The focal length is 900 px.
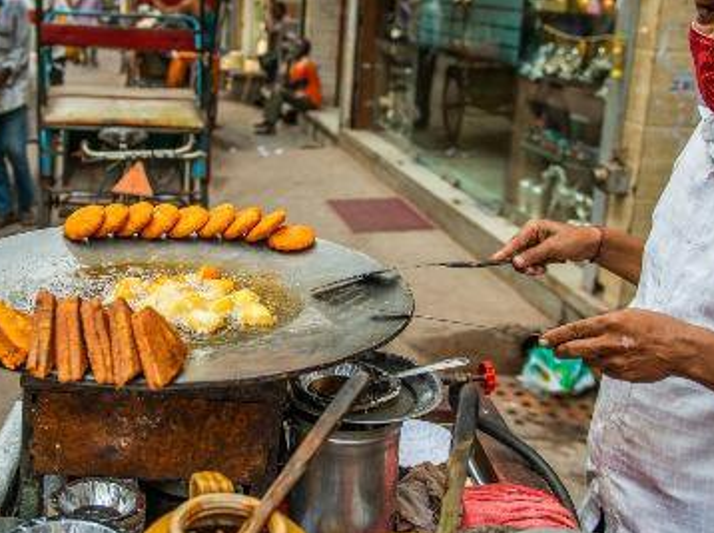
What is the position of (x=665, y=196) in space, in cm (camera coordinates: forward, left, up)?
(217, -73, 17)

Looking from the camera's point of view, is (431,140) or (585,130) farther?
(431,140)

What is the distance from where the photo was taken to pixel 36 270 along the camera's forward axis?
2.78m

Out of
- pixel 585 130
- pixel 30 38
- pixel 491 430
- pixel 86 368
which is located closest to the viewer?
pixel 86 368

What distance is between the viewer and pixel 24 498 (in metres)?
2.36

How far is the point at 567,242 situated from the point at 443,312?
4.21 meters

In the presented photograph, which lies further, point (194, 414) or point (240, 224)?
point (240, 224)

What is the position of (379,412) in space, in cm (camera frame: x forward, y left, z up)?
(228, -6, -36)

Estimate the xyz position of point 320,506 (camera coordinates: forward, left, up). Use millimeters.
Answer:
(2175, 89, -569)

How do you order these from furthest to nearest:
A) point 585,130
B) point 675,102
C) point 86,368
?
point 585,130
point 675,102
point 86,368

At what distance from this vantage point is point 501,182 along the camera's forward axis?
8.26m

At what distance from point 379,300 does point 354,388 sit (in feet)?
2.79

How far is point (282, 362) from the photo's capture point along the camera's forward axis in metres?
2.16

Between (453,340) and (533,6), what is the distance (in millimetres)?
3015

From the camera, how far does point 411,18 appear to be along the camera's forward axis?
10.6m

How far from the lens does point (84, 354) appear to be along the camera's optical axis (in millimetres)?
2047

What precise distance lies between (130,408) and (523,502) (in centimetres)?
103

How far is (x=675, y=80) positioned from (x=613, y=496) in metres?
3.57

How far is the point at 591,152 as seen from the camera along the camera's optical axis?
6400 millimetres

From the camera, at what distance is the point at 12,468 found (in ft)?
8.95

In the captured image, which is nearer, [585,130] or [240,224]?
[240,224]

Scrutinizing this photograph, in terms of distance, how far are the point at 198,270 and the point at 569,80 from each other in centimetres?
461

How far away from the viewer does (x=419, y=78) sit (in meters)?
10.4
